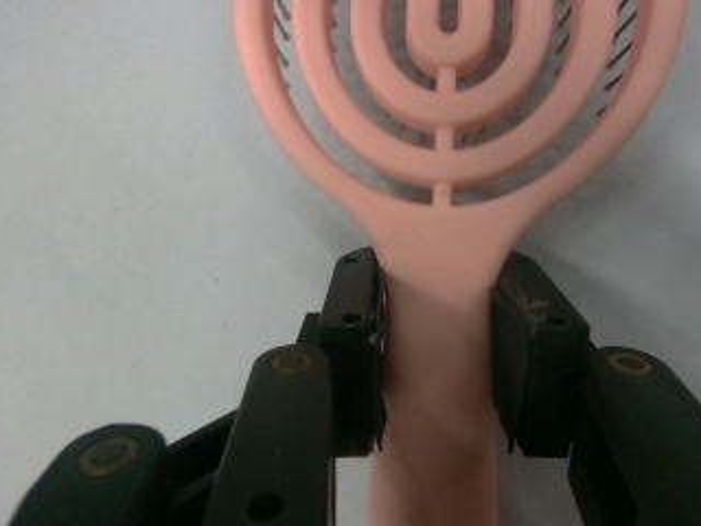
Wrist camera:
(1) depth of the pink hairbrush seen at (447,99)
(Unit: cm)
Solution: about 6.7 cm
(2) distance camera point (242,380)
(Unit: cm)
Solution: about 11.8 cm
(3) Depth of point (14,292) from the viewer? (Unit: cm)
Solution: about 13.3 cm
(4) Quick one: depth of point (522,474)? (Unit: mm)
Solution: about 101 mm
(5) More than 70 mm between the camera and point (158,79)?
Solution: yes
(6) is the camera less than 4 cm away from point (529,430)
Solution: no
